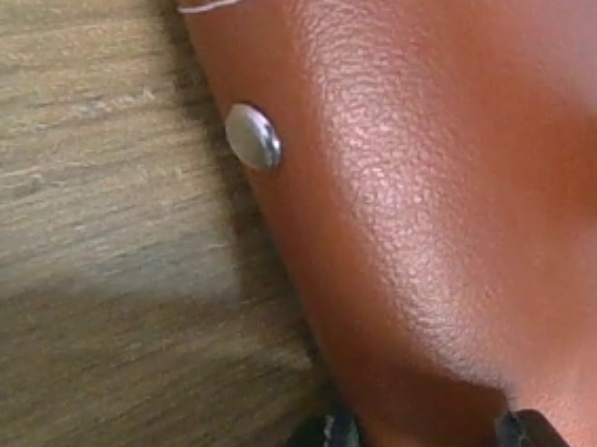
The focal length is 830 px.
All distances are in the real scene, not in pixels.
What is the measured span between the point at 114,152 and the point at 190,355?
2.2cm

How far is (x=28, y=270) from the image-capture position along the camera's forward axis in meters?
0.074

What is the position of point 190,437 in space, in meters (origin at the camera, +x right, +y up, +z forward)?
(-0.011, -0.022, 0.088)

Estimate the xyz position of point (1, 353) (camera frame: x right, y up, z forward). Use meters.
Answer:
(-0.025, -0.011, 0.074)

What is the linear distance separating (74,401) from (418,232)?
0.116ft

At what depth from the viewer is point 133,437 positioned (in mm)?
83

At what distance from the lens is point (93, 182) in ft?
0.253

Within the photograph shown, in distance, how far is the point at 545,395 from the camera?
103 millimetres

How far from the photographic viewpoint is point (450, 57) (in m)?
0.082

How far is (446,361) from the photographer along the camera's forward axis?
0.291 feet

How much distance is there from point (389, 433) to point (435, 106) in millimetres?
37

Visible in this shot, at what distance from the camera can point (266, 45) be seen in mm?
72

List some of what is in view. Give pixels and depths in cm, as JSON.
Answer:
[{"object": "card holder", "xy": [460, 121], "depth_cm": 8.4}]

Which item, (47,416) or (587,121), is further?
(587,121)

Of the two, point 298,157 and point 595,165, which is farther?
point 595,165

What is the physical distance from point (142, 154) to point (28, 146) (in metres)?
0.011

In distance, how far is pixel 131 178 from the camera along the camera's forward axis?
79mm
